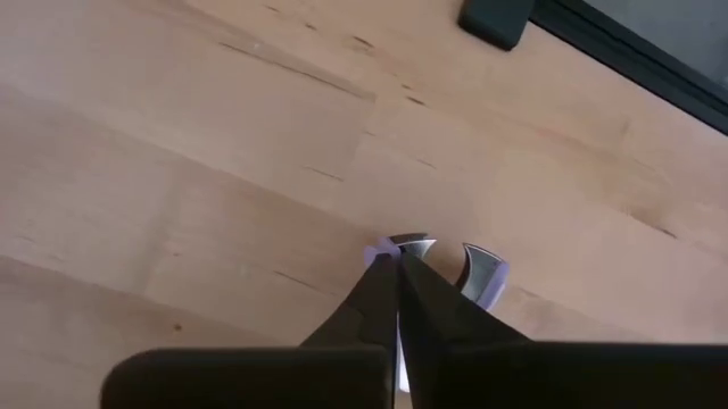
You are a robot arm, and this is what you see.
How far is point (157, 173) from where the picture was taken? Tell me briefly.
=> 4.6 inches or so.
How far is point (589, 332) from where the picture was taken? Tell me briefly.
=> 6.1 inches or so.
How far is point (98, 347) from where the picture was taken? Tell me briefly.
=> 4.4 inches or so.
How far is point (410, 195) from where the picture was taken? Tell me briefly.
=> 5.4 inches or so.
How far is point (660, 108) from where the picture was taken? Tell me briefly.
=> 6.5 inches or so.
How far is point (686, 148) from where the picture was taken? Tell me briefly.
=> 6.7 inches or so.
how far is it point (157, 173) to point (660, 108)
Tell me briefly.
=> Roughly 8.3 inches.
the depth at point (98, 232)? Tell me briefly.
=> Roughly 4.4 inches from the viewpoint.
